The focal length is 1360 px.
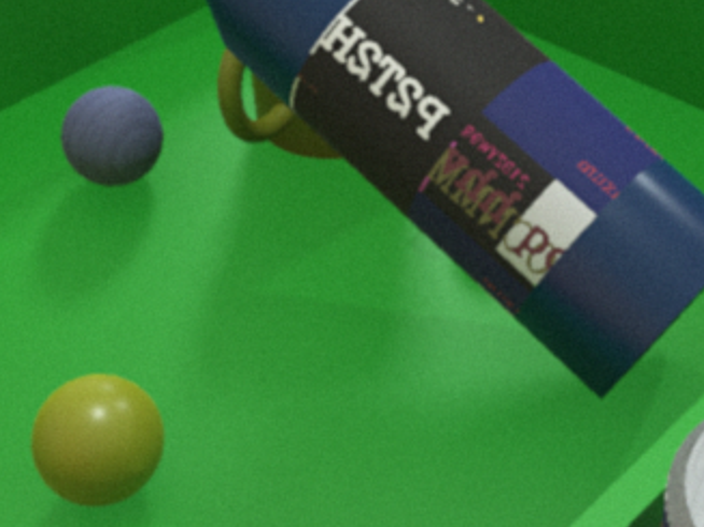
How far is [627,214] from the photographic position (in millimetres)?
434

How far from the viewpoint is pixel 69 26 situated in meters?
0.65

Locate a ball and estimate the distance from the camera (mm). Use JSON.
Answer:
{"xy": [113, 136], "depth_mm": 565}

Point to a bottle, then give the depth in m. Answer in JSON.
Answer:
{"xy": [427, 91], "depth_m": 0.449}

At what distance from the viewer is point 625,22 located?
2.024 ft

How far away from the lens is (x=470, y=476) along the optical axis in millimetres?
462

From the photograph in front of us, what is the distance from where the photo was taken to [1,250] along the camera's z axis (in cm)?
56.7

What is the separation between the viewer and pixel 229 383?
0.50 metres

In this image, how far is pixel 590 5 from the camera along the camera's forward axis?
0.63 metres
